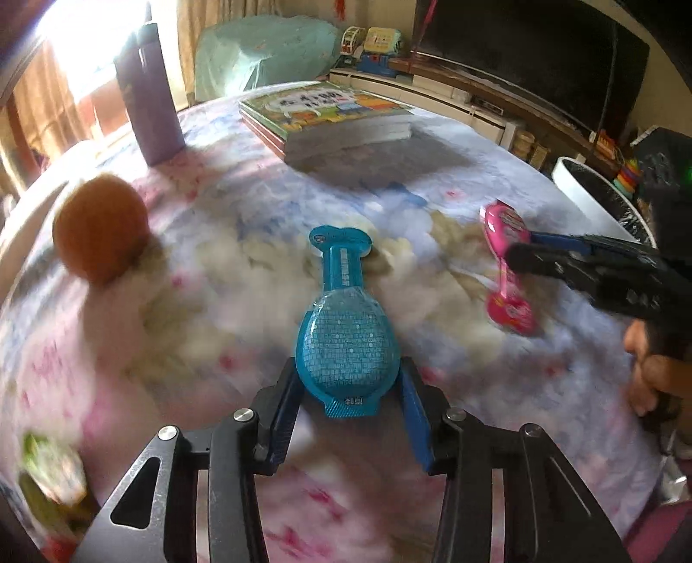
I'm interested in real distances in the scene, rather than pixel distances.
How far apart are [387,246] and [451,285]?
0.043 m

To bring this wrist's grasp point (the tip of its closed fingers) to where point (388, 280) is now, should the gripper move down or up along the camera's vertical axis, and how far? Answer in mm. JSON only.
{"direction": "up", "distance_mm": 42}

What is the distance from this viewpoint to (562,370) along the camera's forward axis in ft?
0.395

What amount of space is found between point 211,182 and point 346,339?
0.193 meters

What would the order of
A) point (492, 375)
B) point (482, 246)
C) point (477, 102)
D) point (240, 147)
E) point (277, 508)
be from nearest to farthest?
point (277, 508), point (492, 375), point (482, 246), point (240, 147), point (477, 102)

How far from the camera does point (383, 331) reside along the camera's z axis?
0.105m

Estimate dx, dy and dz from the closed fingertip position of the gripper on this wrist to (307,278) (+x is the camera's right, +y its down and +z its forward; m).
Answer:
(-0.023, -0.043, 0.015)

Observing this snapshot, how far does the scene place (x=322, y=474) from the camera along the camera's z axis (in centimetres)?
9.4

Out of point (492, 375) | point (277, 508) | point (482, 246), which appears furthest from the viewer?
point (482, 246)

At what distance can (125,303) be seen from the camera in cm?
13.2

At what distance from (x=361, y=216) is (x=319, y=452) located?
13.8 centimetres

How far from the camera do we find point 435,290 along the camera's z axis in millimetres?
142

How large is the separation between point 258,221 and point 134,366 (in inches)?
4.79

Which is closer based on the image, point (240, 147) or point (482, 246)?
point (482, 246)

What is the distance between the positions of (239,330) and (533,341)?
0.160 meters

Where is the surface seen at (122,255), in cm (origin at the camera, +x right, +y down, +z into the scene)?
(-16.2, -2.7, 14.2)

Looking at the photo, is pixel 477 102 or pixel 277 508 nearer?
pixel 277 508

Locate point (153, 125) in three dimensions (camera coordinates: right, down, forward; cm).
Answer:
(-23.7, -20.2, 21.5)

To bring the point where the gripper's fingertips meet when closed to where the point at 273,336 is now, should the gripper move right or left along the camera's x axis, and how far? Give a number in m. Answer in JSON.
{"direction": "left", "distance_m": 0.037}

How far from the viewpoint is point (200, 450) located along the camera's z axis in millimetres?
61

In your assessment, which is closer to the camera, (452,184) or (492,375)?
(492,375)

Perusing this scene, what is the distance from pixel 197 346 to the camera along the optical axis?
12.1 centimetres

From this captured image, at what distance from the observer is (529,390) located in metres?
0.114

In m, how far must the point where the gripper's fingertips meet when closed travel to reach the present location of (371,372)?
0.035

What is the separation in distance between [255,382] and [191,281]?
7.5 centimetres

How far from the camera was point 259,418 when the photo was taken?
0.245ft

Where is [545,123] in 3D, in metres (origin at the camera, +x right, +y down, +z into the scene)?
(0.808, -0.704, 0.744)
